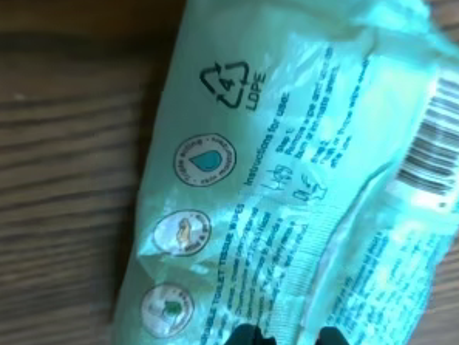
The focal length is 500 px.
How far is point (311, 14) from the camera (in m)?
0.094
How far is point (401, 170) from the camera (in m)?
0.109
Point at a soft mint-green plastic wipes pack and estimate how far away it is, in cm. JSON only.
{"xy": [337, 127], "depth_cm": 10.1}
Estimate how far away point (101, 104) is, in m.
0.115
